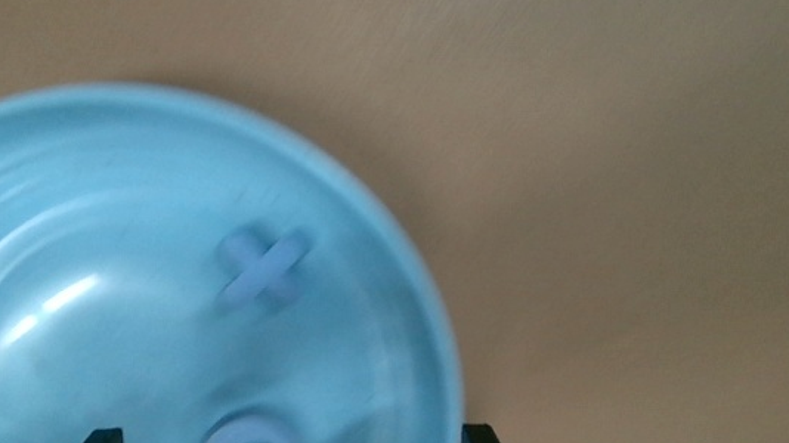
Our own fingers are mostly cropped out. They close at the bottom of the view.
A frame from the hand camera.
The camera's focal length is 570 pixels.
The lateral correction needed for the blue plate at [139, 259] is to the left.
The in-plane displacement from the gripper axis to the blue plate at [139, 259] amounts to 5 cm left and 5 cm up.
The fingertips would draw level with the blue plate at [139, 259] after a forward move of 3 cm.
